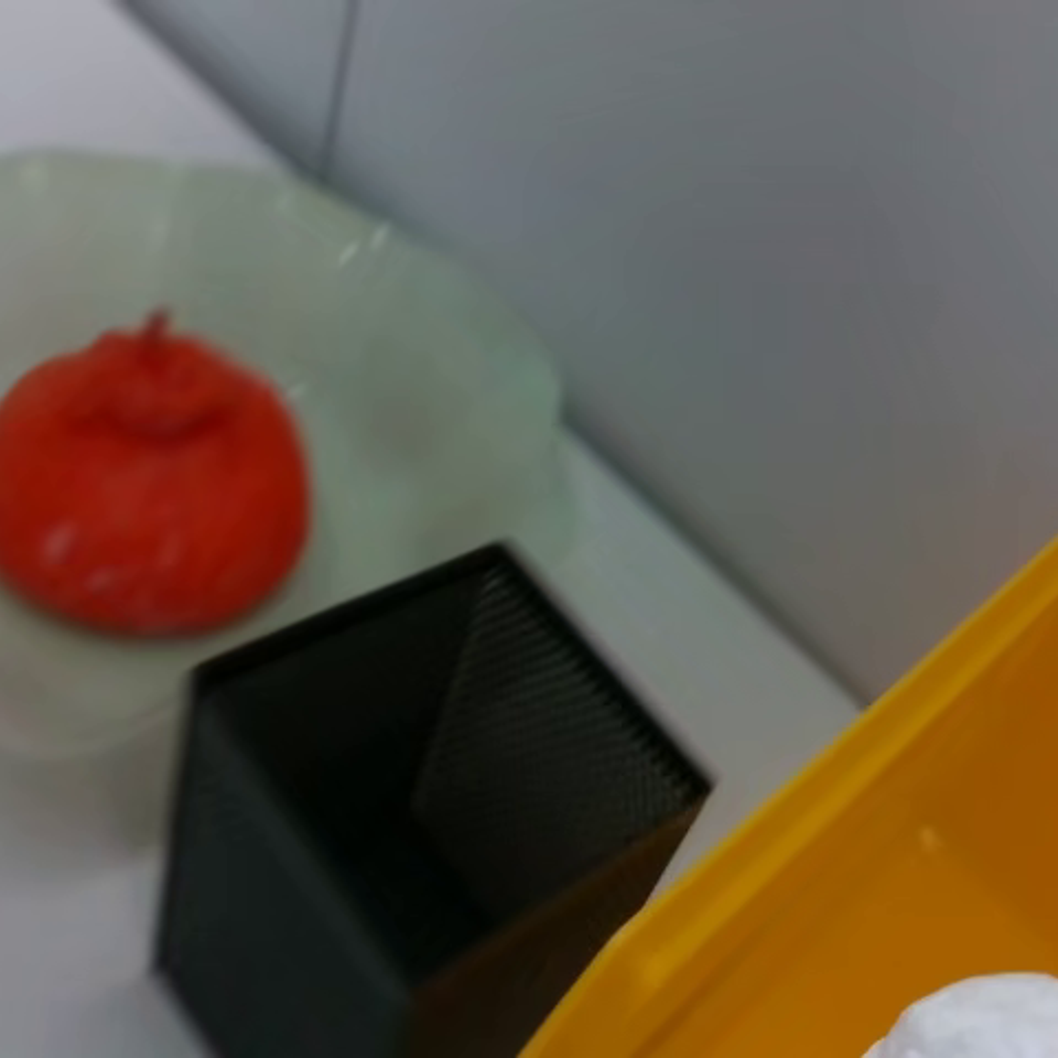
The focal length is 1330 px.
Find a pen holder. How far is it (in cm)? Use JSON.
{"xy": [318, 882], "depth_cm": 22.0}
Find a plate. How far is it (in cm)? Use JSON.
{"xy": [406, 353], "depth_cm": 43.1}
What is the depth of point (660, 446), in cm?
48.3
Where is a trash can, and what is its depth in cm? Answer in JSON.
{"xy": [1045, 772], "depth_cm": 38.2}
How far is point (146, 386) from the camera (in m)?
0.336
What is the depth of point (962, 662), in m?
0.299
